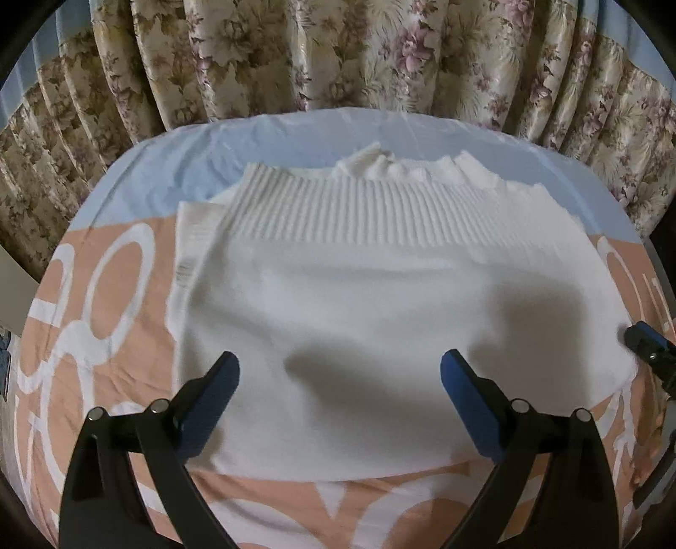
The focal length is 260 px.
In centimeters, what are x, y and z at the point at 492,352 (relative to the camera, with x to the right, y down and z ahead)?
(10.6, 5.2, 15.2)

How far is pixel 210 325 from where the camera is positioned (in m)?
0.15

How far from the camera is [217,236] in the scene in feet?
0.61

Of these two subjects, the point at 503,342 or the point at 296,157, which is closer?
the point at 503,342

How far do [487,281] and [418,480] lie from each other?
146 mm

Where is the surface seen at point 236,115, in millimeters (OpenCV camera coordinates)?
(-237, -377, 484)

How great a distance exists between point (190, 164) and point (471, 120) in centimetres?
61.7

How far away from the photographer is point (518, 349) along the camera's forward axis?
153 millimetres

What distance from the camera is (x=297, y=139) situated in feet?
0.99

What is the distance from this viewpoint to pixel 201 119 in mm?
533

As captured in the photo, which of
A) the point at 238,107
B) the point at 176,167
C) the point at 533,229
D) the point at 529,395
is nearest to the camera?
the point at 529,395

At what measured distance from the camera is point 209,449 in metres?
0.12

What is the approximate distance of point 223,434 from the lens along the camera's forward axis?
0.12 metres

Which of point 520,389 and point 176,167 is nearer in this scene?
point 520,389

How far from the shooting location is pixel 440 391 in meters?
0.14

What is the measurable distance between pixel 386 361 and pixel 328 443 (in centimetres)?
6.2

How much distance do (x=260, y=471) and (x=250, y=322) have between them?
96mm

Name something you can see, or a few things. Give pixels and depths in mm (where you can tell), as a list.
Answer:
- bed cover [106, 321]
- pale blue band [190, 156]
- white knitted garment [380, 287]: 173 mm
